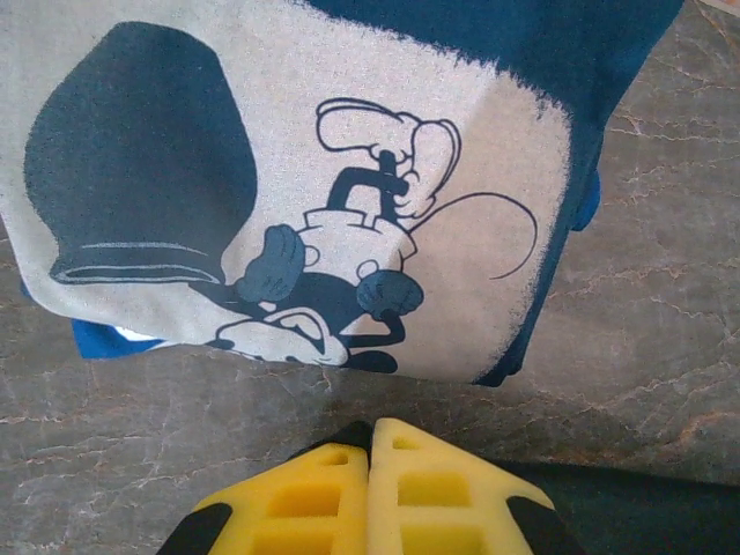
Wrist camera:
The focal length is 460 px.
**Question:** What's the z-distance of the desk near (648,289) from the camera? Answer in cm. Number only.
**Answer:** 27.9

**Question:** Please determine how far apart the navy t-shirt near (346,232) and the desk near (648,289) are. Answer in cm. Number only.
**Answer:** 22.2

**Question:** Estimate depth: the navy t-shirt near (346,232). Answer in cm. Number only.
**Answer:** 15.2

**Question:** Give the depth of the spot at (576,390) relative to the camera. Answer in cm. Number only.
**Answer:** 26.6

